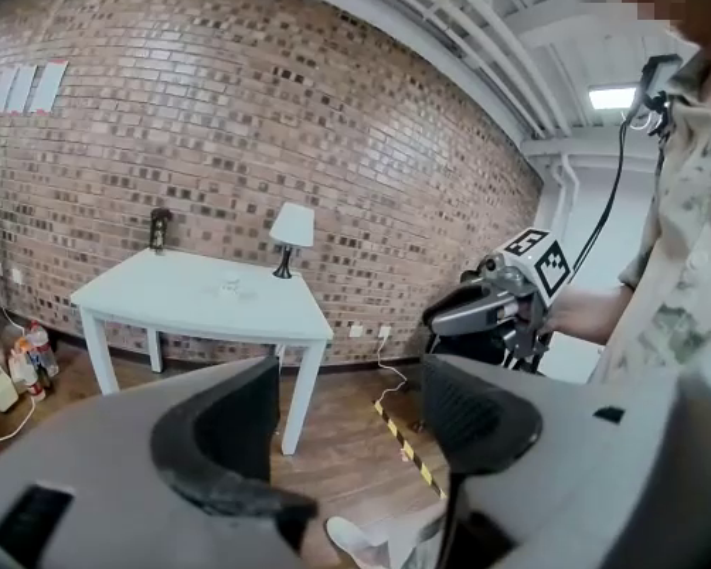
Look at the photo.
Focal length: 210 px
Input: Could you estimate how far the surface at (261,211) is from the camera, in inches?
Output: 38.8 inches.
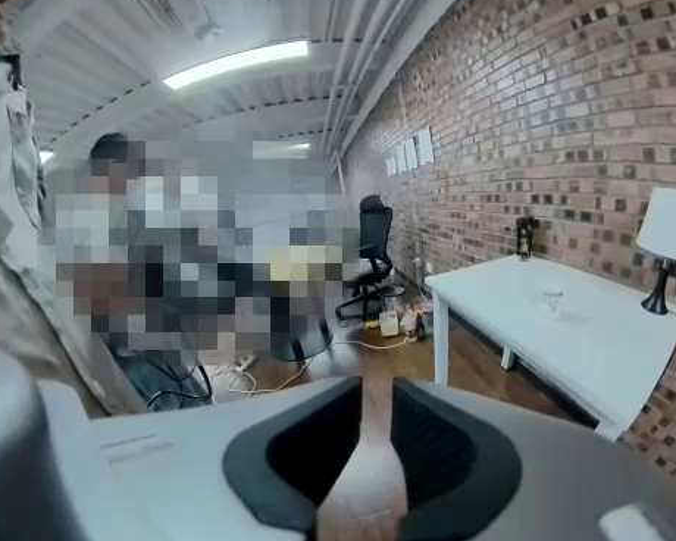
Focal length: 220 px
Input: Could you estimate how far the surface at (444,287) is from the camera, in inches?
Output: 30.2 inches.
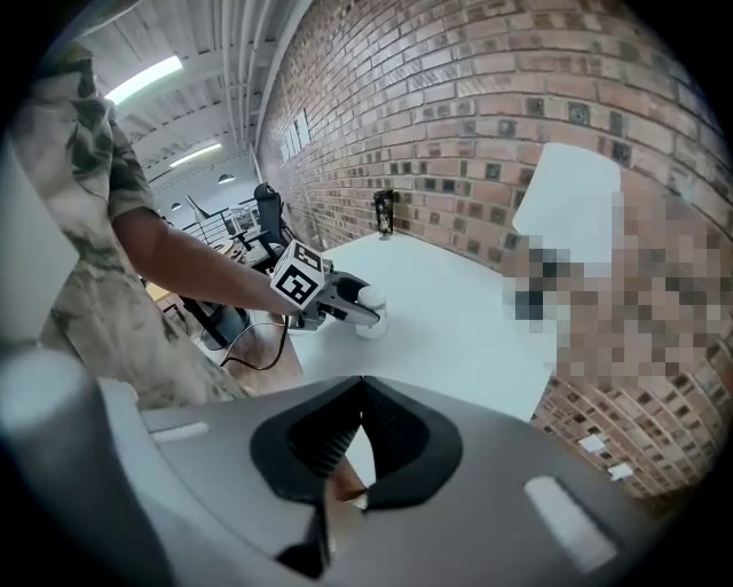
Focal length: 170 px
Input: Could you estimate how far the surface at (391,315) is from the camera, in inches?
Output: 15.8 inches.
